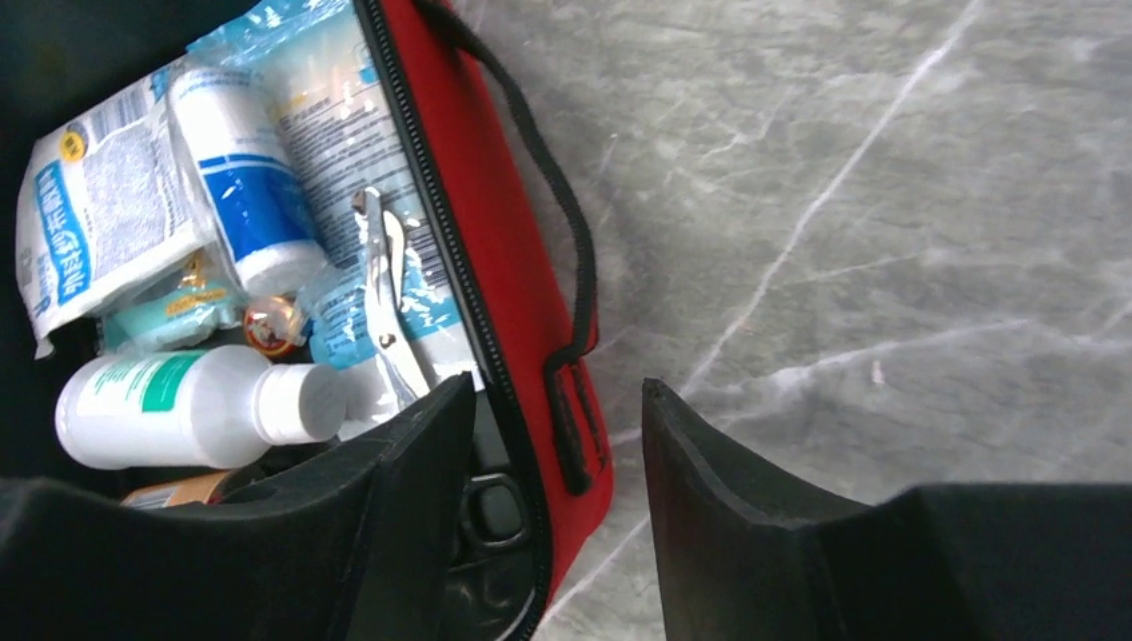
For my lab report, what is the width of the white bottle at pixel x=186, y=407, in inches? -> Around 1.6 in.
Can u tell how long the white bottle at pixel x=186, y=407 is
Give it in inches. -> Around 4.1 in.
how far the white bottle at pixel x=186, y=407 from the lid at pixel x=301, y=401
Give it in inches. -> Around 1.6 in.
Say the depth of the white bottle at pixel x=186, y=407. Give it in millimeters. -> Around 201 mm.
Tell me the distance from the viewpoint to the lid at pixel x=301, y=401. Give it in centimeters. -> Around 20.1 cm.
